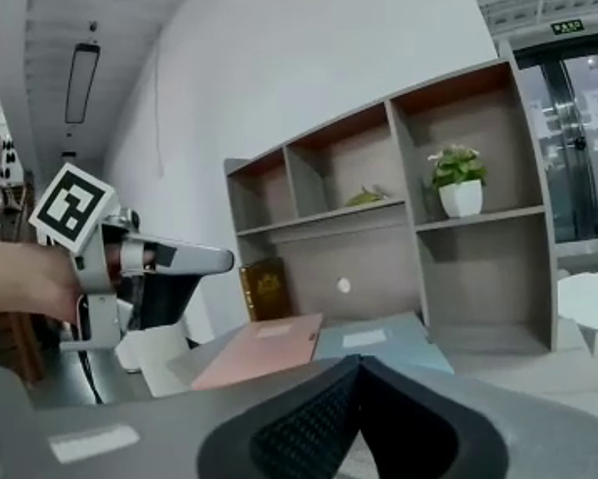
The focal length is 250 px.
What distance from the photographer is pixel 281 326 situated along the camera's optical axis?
69.1 centimetres

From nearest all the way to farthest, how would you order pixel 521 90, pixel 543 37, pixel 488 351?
pixel 521 90
pixel 488 351
pixel 543 37

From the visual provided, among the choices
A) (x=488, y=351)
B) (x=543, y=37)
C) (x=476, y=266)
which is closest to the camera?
(x=488, y=351)

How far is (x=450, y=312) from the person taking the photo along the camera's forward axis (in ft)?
1.811

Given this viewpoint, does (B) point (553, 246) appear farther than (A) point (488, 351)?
No

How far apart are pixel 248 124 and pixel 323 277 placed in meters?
0.670

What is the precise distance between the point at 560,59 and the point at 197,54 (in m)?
3.604

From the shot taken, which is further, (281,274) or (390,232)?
(281,274)

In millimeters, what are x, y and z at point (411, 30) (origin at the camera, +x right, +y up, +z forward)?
(263, 551, 497)

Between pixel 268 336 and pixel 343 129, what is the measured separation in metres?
0.565

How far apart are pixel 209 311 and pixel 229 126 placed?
1.043 metres

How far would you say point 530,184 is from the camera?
36.9cm

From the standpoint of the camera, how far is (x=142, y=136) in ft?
6.525

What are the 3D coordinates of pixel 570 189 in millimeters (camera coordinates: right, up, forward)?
(2952, 575, 1755)

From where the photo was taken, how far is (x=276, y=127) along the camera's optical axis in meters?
0.873

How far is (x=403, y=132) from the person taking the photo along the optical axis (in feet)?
1.594

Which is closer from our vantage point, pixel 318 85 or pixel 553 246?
pixel 553 246

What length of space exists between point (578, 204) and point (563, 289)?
2.523 meters

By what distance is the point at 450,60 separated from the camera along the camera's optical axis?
0.452 meters

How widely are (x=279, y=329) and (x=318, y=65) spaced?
798 mm

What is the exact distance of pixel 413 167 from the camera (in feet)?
1.653

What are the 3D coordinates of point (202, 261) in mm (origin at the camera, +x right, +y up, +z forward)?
(-87, -19, 229)

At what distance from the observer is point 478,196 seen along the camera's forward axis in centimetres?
40.5
